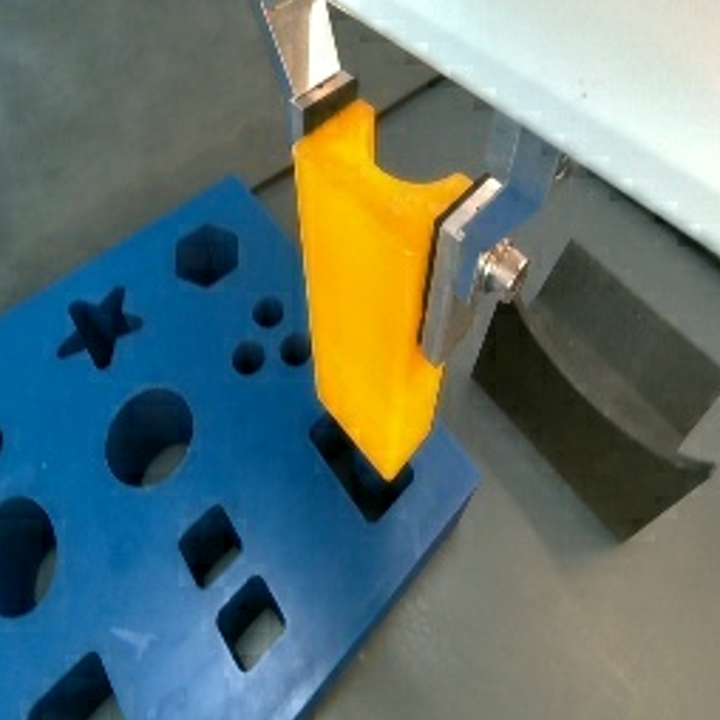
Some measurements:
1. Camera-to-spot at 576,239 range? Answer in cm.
Approximately 38.3 cm
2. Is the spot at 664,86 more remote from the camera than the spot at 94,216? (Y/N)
N
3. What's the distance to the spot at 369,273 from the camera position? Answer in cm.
Approximately 12.8 cm
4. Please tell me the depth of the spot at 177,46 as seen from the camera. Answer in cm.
Approximately 33.0 cm
